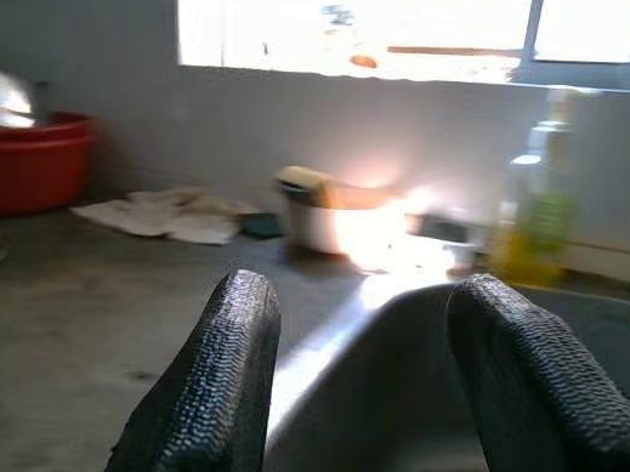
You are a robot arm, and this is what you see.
Between the spot at x=215, y=220 and the spot at x=134, y=301, the more distant from the lens is the spot at x=215, y=220.
Checking the spot at x=301, y=277 against the spot at x=291, y=464, the farther from the camera turns out to be the spot at x=301, y=277.
The camera is separated from the spot at x=176, y=402 by 6.1 cm.
The camera sees the spot at x=294, y=269 at a depth of 49.4 cm.
From the lens, the spot at x=205, y=7 is about 74.3 cm away.
A string stretched from the spot at x=291, y=464 to the spot at x=301, y=277 would measure 22.0 cm.
